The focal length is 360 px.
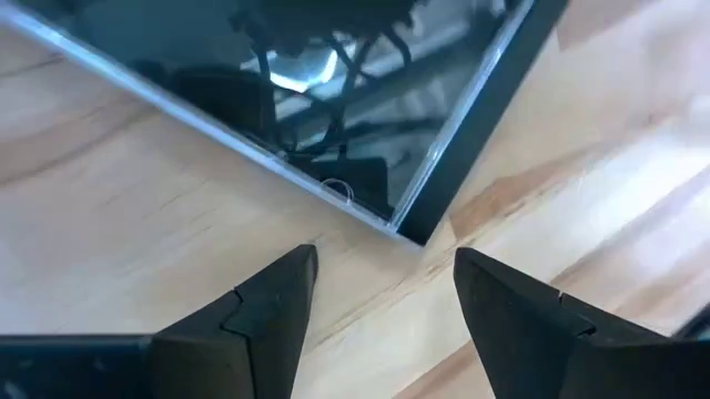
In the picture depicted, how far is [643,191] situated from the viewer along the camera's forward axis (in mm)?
160

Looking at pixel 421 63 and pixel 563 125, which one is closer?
pixel 421 63

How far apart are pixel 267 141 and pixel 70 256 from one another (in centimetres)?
5.3

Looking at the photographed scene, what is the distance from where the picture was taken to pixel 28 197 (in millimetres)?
77

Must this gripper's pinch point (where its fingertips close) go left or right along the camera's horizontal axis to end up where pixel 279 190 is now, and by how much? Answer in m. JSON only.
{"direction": "left", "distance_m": 0.032}

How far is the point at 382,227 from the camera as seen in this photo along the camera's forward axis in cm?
11.3

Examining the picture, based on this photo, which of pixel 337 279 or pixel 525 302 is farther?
pixel 337 279

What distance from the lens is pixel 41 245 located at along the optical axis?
0.080 m

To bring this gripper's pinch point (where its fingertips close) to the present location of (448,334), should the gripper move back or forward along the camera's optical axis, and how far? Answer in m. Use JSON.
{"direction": "forward", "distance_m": 0.026}

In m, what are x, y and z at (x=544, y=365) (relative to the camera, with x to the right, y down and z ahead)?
(0.035, 0.031, 0.068)

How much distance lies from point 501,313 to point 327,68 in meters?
0.075

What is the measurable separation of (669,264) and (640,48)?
11.5cm

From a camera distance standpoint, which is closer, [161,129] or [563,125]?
[161,129]

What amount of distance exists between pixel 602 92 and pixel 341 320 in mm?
128

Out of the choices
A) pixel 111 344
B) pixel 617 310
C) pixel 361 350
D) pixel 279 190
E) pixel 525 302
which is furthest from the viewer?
pixel 617 310

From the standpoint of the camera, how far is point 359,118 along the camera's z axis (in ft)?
0.338

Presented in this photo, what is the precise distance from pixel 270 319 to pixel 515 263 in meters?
0.107

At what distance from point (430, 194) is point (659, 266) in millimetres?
148

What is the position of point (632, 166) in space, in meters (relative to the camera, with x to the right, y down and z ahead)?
(0.118, -0.015, 0.153)

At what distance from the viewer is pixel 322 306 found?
0.112m

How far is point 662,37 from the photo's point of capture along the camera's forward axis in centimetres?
14.0

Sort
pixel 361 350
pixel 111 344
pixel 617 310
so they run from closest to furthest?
pixel 111 344 < pixel 361 350 < pixel 617 310

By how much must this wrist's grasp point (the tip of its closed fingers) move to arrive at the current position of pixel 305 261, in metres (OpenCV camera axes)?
(-0.024, -0.004, -0.015)

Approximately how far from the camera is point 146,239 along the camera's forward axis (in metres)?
0.089

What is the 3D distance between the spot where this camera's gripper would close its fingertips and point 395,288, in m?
0.015

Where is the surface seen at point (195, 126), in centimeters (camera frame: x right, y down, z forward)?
(-4.0, -1.9, 8.7)

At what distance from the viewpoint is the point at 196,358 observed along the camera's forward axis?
0.041 m
